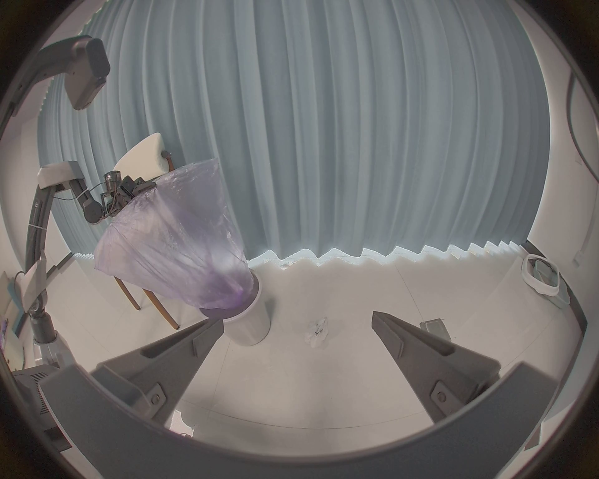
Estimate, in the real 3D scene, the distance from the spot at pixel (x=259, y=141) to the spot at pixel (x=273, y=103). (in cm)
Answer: Estimated: 17 centimeters.
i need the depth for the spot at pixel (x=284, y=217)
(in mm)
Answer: 810 millimeters from the camera.
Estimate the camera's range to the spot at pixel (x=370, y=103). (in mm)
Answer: The camera is 483 millimeters from the spot at pixel (x=370, y=103).
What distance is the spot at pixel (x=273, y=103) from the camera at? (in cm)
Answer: Maybe 53 centimeters.
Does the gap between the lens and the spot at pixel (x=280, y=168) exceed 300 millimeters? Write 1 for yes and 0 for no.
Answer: 1
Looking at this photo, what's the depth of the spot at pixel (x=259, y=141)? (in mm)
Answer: The depth is 607 millimeters.
